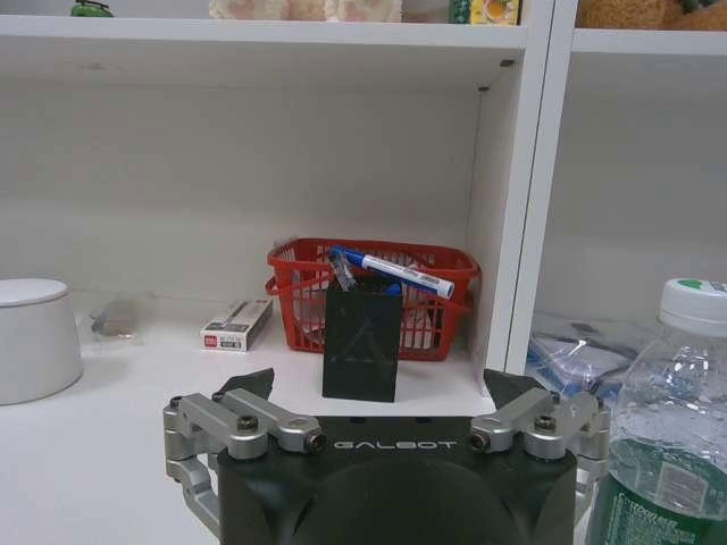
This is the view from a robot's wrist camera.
What's the range from the camera to the black pen holder seen at <361, 345> in centimeters?
=> 42 centimeters
What's the range from the camera to the red basket seen at <302, 284> in centimeters?
=> 49 centimeters
What's the range from the camera to pixel <341, 360> in centimeters?
=> 42 centimeters
What's the range from the camera to the blue marker seen at <392, 269> in centimeters?
=> 45 centimeters
What's the range from the camera to pixel <362, 176> in centimeters?
=> 65 centimeters
What's the range from the camera to pixel <422, 382> in centimeters?
=> 48 centimeters
Verify: pixel <489, 57> has smaller depth from the camera than pixel <654, 478>. Yes or no?
=> no
